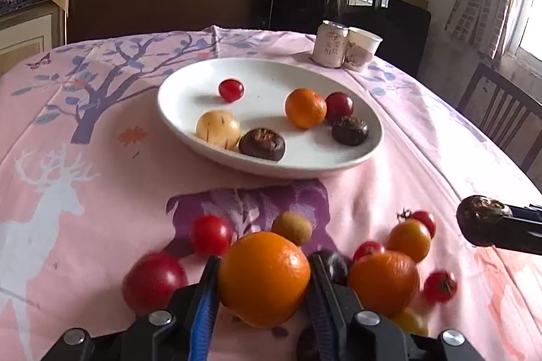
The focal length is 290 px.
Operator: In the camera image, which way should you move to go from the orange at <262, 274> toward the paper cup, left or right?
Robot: Right
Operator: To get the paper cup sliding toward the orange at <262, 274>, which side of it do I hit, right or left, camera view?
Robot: Right
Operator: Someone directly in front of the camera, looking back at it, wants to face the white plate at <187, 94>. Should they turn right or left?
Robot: Right
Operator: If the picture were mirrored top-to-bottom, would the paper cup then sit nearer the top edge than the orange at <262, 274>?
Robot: No
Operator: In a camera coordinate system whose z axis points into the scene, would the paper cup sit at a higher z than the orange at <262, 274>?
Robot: Yes
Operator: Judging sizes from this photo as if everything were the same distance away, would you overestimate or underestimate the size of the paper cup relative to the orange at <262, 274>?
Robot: Underestimate
